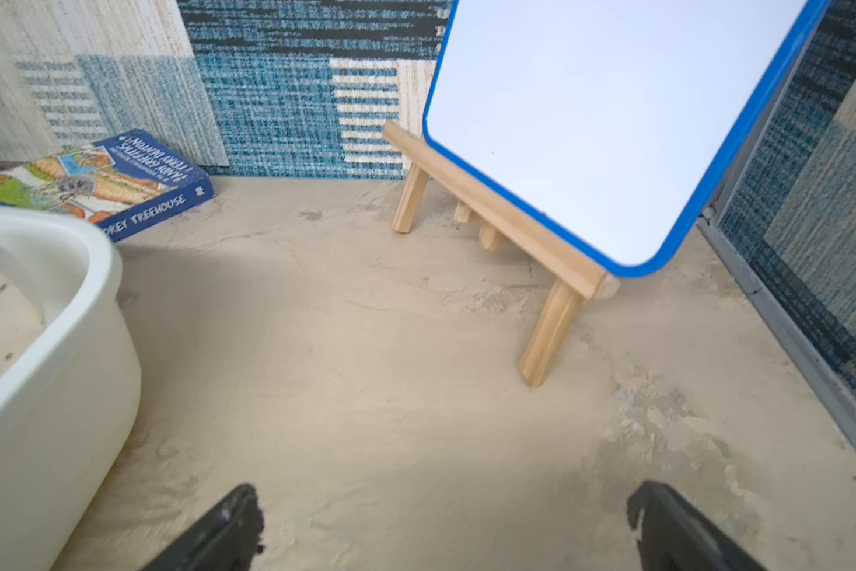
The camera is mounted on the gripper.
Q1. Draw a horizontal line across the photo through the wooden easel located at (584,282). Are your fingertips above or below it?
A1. In the photo, the fingertips are below the wooden easel located at (584,282).

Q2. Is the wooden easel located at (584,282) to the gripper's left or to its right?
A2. right

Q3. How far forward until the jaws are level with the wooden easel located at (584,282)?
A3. About 10.6 centimetres along the axis.

